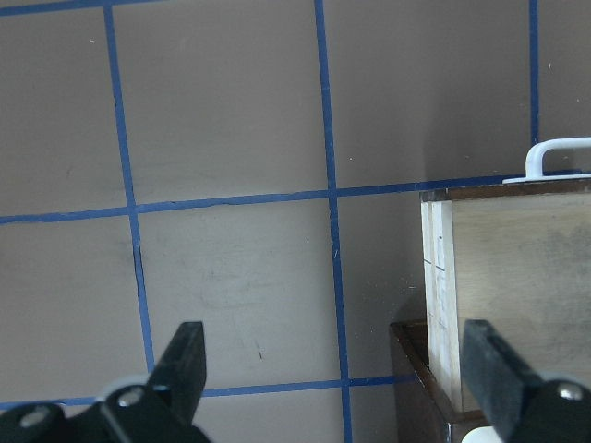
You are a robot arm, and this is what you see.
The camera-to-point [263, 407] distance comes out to 54.0 centimetres.
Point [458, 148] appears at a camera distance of 50.3 centimetres.
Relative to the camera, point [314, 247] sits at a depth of 51.7 centimetres.
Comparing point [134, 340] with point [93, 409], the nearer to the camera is point [93, 409].
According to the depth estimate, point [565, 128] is 50.0 centimetres from the camera.
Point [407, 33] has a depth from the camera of 48.8 centimetres.
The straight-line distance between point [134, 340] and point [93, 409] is 46.8 centimetres.
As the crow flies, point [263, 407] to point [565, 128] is 49.3 centimetres.
